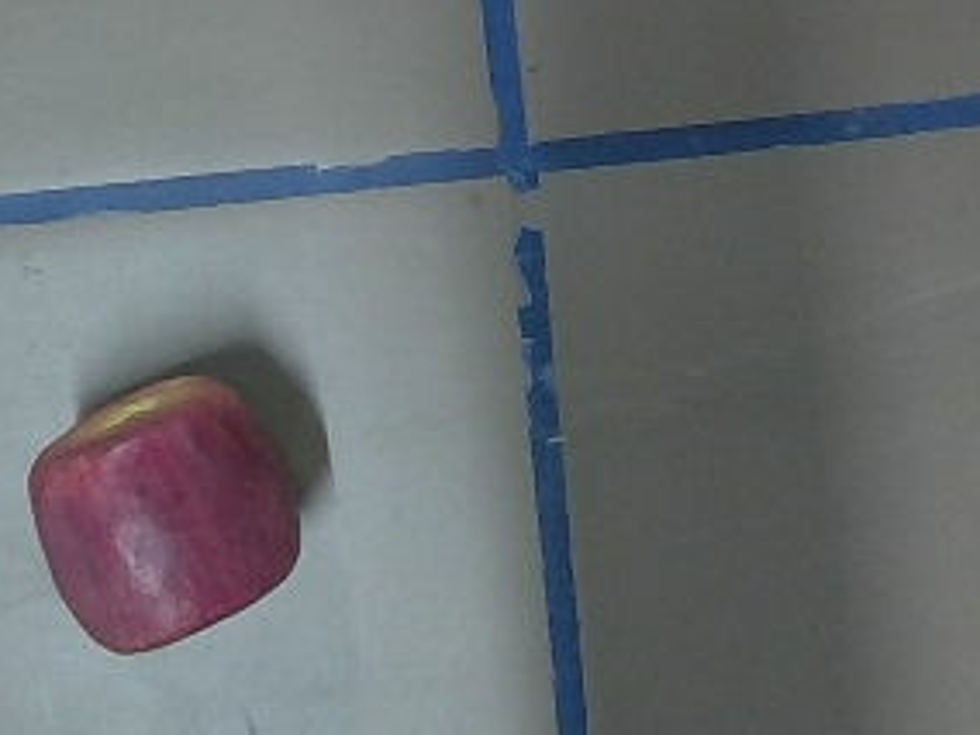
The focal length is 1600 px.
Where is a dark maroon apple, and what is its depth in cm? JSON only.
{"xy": [163, 498], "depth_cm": 44.9}
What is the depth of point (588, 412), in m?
0.510
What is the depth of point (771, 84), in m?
0.491
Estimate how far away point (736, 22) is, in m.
0.489
